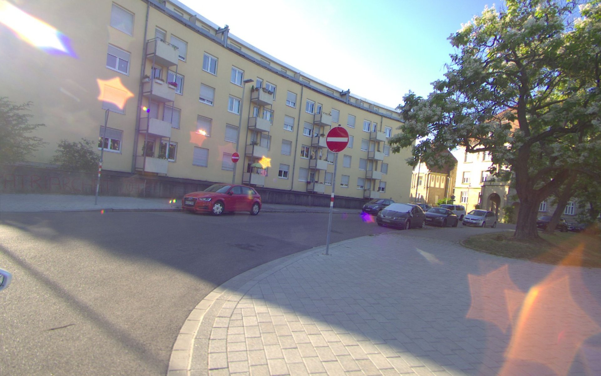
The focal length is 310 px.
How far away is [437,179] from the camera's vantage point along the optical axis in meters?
73.0

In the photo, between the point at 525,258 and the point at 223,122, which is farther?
the point at 223,122

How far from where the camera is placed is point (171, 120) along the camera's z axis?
84.9 feet

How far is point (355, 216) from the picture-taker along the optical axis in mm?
23206

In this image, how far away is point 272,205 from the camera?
77.1 feet

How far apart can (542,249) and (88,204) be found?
17128 mm

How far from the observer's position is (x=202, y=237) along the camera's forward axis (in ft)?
26.3

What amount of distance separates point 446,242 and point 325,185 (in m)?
29.9

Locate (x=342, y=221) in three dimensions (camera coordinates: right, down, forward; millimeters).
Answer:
(2319, 1361, 17659)

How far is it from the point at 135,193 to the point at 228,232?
9128 millimetres

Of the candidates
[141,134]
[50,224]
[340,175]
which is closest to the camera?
[50,224]

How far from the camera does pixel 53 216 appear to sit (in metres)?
9.10

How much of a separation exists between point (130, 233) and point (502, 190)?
184ft

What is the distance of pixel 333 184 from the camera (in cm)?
4238

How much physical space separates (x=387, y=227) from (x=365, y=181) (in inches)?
1133

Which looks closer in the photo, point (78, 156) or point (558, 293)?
point (558, 293)

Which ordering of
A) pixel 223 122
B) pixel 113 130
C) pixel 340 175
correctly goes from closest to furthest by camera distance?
1. pixel 113 130
2. pixel 223 122
3. pixel 340 175

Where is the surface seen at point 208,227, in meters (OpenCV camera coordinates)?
(-2.92, 0.94, 9.68)

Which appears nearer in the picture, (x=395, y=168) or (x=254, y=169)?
(x=254, y=169)

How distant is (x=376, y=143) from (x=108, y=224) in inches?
1672

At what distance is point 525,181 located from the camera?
13.6 meters

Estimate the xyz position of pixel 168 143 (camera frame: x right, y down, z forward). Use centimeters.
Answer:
(-1113, -427, 2581)

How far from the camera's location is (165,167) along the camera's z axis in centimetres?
2409
